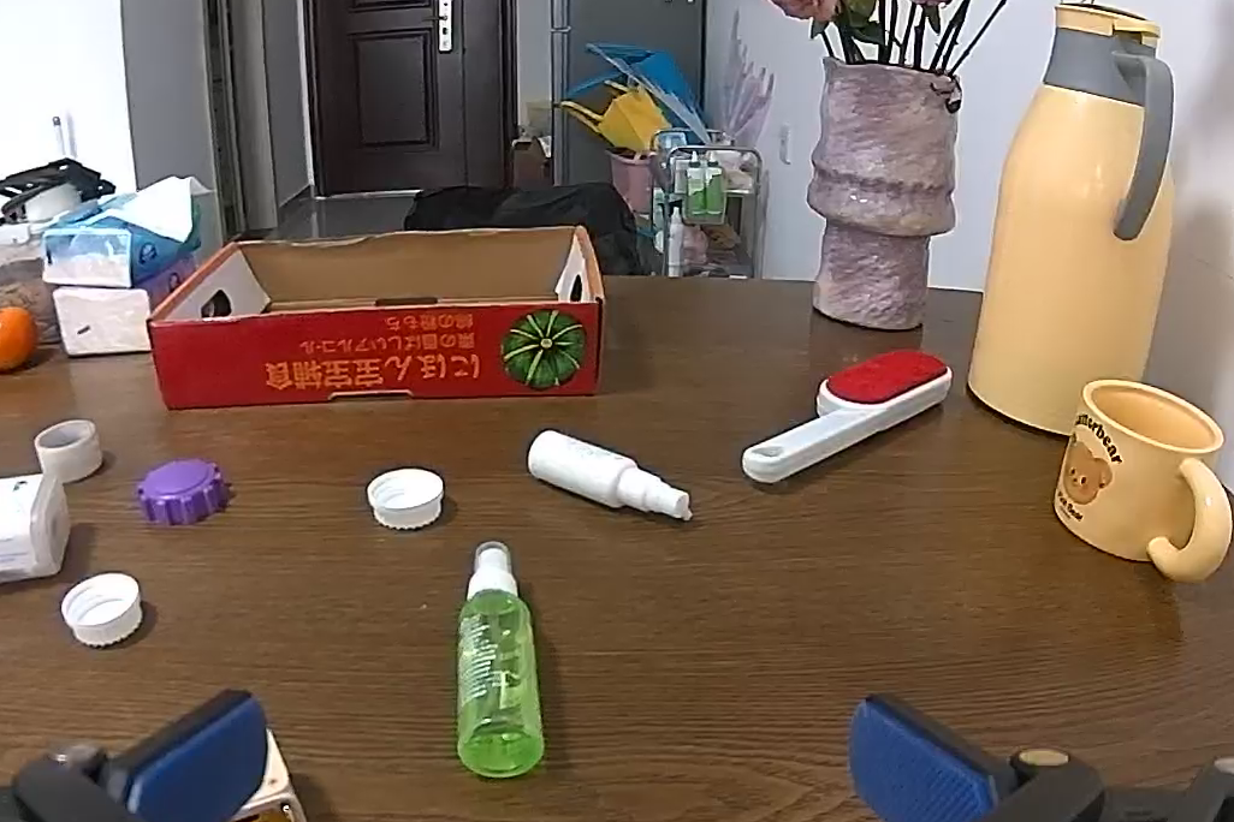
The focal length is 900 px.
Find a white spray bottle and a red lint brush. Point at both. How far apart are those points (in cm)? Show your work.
White spray bottle: pixel (604, 472), depth ~ 49.7 cm
Red lint brush: pixel (848, 410), depth ~ 57.2 cm
Offset across the image ~ 17.2 cm
Depth offset = 57.2 - 49.7 = 7.5 cm
Straight-line distance = sqrt(offset across the image**2 + depth offset**2) = sqrt(17.2**2 + 7.5**2) = 18.8 cm
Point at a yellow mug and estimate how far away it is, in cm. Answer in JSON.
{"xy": [1143, 482], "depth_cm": 43.0}
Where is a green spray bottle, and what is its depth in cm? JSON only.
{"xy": [499, 674], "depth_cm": 34.2}
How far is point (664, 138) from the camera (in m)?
2.485
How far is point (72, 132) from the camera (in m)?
2.598
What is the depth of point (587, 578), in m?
0.451
